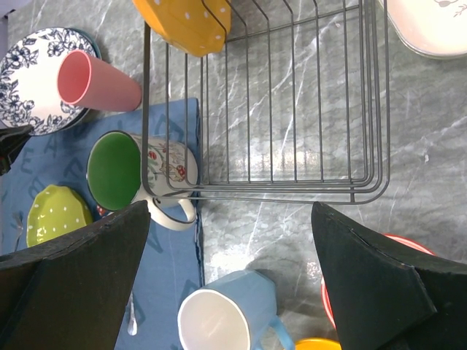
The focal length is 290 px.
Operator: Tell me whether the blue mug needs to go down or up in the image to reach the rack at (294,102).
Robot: up
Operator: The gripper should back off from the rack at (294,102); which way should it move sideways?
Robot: left
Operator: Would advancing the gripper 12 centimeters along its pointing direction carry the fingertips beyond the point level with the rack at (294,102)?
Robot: no
